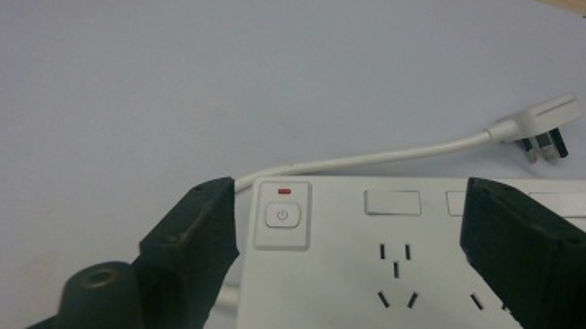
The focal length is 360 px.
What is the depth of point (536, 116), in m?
0.198
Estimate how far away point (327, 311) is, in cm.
16.8
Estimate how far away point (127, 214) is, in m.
0.220
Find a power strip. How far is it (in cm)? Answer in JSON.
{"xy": [362, 279], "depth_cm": 17.3}
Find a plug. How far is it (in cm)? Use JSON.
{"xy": [536, 122], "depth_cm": 19.8}
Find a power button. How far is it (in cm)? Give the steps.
Location: (282, 212)
Endpoints: (266, 214), (300, 214)
Size in pixels = 300 - 266 = 34 px
Physical size ≈ 1.8 cm
Depth = focal length × physical size / size in pixels = 360 × 1.8 / 34 = 19.1 cm
